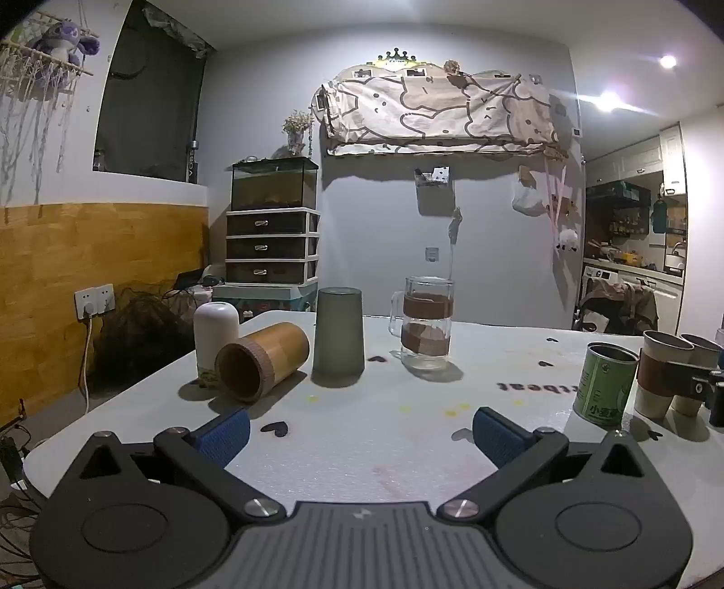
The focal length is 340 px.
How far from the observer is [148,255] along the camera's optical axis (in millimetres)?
1023

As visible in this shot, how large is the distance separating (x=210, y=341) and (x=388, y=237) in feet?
3.377

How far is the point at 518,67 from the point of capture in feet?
3.242

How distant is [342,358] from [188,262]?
111.7cm

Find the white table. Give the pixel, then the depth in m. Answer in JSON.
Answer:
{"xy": [362, 453], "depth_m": 0.288}

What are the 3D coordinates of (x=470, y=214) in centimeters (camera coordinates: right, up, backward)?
(42.3, 45.3, -121.0)

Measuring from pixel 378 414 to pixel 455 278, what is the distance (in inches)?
40.91

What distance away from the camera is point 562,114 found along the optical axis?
100.7cm

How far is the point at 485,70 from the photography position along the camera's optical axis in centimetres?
102.4

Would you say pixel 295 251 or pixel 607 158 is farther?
pixel 607 158

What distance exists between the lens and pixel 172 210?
112.9cm

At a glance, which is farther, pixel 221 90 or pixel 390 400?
pixel 221 90

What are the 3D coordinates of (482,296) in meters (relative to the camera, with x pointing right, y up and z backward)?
(0.481, 0.138, -1.285)

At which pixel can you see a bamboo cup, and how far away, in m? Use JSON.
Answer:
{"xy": [263, 365], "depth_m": 0.348}

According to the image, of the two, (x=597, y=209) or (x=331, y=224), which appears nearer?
(x=331, y=224)

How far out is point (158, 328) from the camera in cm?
81.8

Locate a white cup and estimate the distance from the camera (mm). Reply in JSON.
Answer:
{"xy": [215, 337], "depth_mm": 381}

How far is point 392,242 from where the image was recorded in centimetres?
129.5

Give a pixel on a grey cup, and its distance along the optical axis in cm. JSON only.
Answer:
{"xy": [338, 337], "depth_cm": 44.9}

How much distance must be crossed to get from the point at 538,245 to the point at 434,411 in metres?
1.118

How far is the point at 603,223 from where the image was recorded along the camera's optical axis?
274.5 cm
